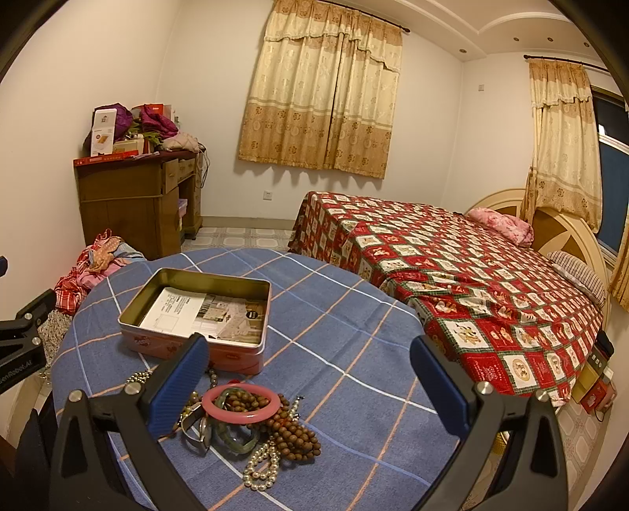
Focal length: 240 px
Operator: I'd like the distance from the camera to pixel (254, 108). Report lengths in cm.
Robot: In camera coordinates, pixel (254, 108) has a depth of 184.9 centimetres.
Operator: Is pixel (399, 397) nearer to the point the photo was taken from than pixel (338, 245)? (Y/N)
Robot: Y
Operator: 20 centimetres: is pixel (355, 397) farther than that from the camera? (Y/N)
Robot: Y
